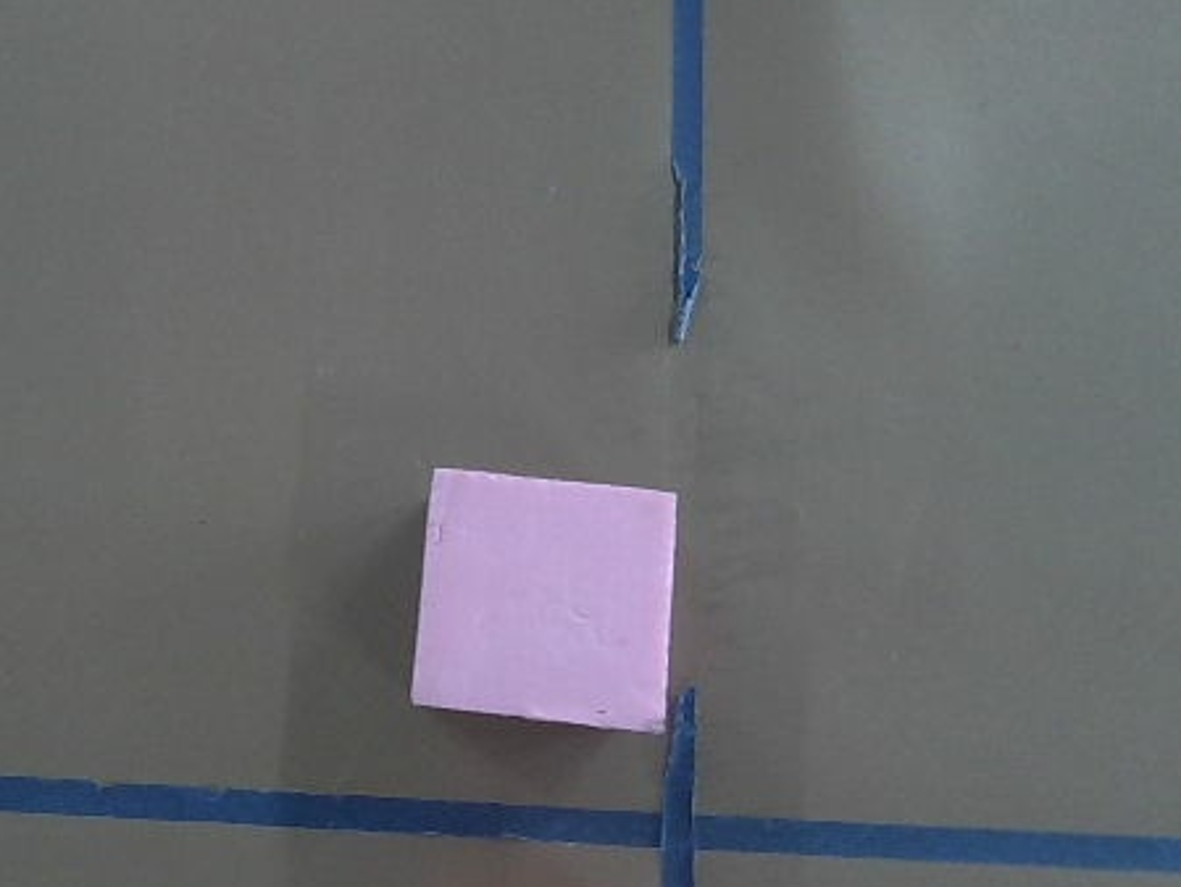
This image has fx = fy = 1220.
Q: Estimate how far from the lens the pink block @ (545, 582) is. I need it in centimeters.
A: 30.3 centimetres
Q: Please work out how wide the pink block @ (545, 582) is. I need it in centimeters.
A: 6.1 centimetres
